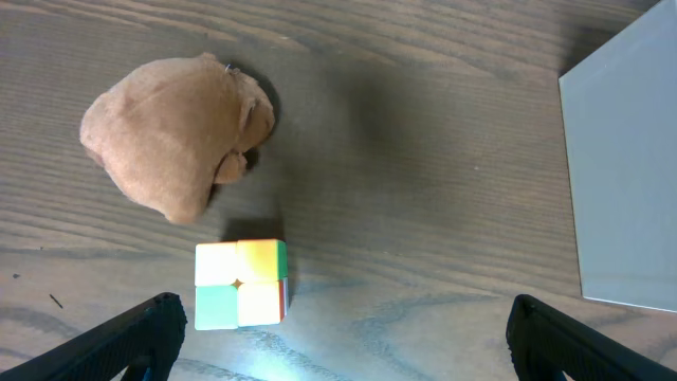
Operator: Which vertical direction in the frame moves the gripper toward the brown plush toy?
Robot: up
Operator: Keeping the camera still, which direction would the brown plush toy have to move to be centred left-to-right in the image? Answer left or right.
Robot: right
Operator: As seen in the frame, on which horizontal side of the fingertips is the small coloured puzzle cube seen at <240, 268>?
Robot: left
